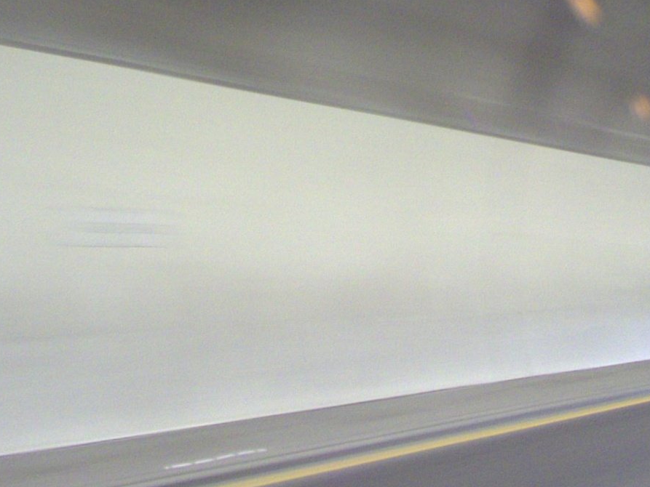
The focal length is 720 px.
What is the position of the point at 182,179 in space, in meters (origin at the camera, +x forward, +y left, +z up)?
(6.63, 1.28, 0.55)

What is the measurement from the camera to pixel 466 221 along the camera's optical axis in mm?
8897

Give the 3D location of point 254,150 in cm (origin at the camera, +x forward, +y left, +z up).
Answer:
(702, 67, 85)

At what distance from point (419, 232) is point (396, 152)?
0.99 meters

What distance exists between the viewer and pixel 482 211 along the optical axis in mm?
9020

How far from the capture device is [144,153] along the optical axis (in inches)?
252

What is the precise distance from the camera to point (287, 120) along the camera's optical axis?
7.13 meters

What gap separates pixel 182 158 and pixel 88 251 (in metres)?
1.13

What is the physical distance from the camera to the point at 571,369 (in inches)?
382

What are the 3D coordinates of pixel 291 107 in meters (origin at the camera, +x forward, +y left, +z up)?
(7.13, 0.32, 1.28)

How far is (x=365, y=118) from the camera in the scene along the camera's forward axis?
7651 mm

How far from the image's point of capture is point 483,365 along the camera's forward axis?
8740 mm

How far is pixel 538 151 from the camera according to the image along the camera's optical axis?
30.8 feet

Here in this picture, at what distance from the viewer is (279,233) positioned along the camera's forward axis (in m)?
7.29

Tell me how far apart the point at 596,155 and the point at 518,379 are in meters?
3.45

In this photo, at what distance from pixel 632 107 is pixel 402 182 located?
4.21 m
